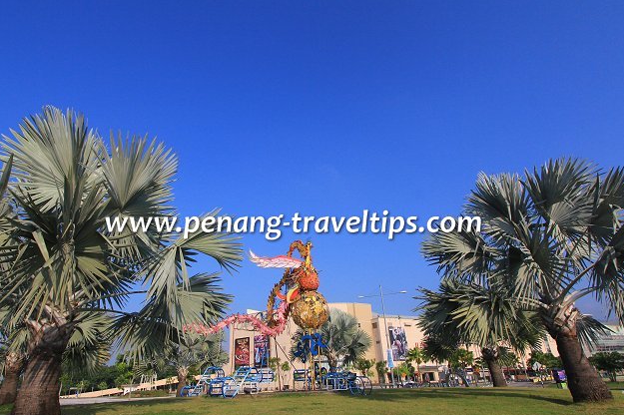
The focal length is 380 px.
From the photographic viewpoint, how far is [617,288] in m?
11.1

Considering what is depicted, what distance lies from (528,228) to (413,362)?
7432 centimetres

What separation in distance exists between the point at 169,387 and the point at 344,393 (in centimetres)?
5843

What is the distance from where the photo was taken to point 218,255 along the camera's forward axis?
9656 millimetres

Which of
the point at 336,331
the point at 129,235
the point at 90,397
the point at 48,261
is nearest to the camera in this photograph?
the point at 48,261

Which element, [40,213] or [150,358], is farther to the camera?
[150,358]

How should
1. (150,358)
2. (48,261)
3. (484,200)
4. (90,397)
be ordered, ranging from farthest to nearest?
1. (90,397)
2. (484,200)
3. (150,358)
4. (48,261)

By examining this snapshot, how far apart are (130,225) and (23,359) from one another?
15356mm

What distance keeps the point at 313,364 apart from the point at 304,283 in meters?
5.24

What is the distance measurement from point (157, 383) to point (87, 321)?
6830cm

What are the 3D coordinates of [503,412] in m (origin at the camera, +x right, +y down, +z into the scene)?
(5.19, 5.60, 10.23)

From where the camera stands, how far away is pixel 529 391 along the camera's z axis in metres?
16.5

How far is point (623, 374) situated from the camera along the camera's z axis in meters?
48.7

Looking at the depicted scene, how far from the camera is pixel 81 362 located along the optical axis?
1503 centimetres

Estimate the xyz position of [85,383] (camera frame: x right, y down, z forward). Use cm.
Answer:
(-4775, 3716, 7511)

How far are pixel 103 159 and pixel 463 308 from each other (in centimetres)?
1156

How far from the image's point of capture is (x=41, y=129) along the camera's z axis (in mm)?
8428

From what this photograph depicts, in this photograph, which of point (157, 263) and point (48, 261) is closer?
point (48, 261)

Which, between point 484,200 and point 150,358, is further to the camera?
point 484,200

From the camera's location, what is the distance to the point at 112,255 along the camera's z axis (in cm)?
783

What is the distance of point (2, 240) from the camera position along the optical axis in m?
7.00

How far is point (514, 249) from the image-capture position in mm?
12393

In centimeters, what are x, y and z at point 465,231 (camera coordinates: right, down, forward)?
(546, 91, 1368)
